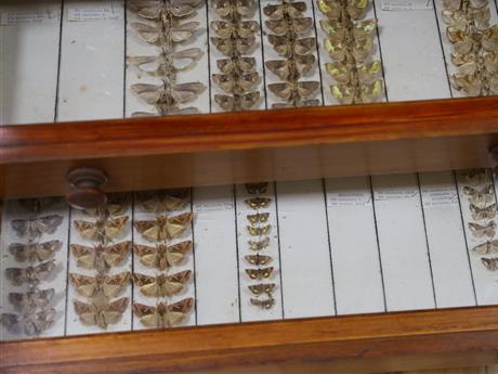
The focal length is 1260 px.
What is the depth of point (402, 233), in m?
0.838
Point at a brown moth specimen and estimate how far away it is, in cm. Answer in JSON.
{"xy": [100, 284], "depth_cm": 81.6}
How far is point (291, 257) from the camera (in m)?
0.830
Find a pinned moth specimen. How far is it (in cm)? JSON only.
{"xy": [166, 62], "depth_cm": 83.5}
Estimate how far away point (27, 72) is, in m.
0.823
